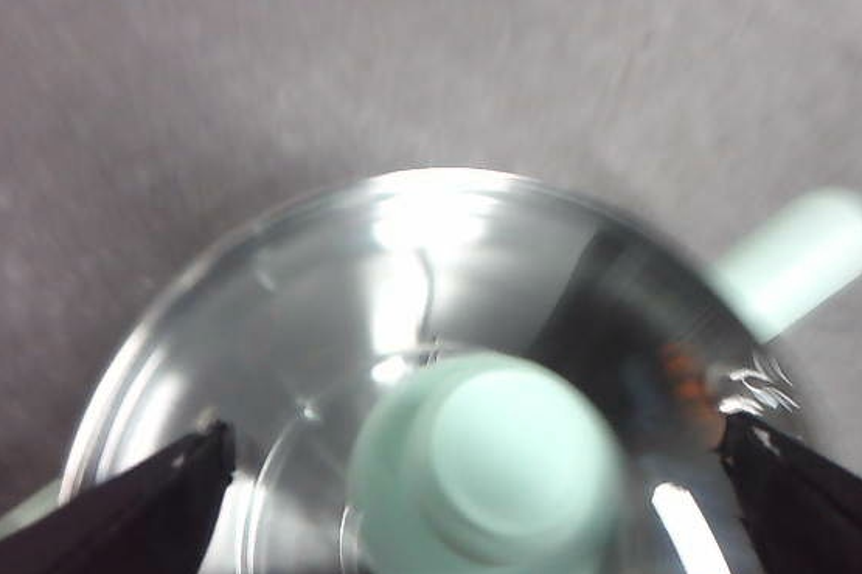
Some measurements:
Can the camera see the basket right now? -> no
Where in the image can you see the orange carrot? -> not found
